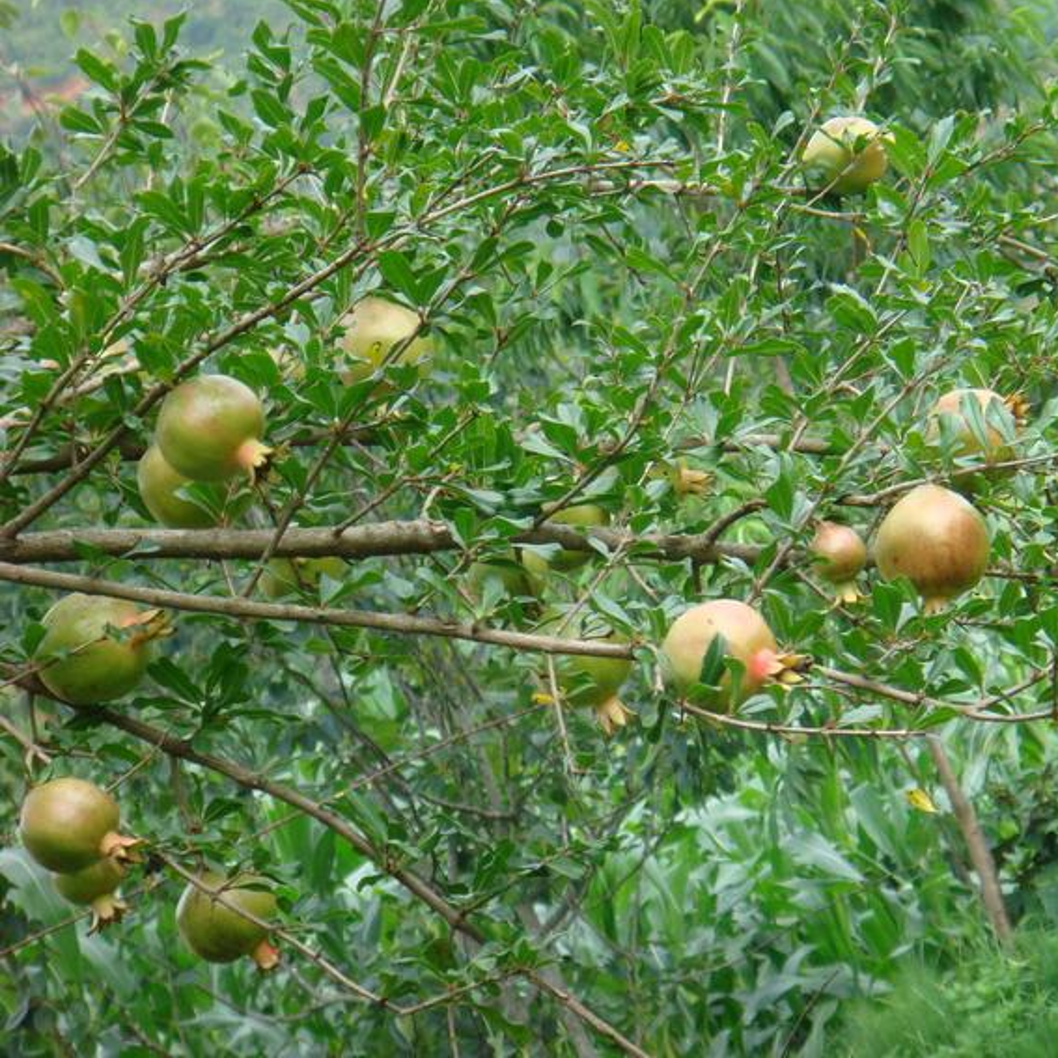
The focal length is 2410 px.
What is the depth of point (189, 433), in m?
1.738
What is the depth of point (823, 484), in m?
1.798
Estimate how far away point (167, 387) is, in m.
1.763
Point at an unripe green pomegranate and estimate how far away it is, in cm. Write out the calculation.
Position in the image: (737, 648)
Opposite edges: (663, 650), (795, 659)
Span in the image = √((795 − 663)² + (659 − 650)²) = 132 px
Actual span ≈ 9.2 cm
Distance from the camera = focal length × actual span ÷ span in the image = 2410 × 9.2 ÷ 132 = 168.0 cm
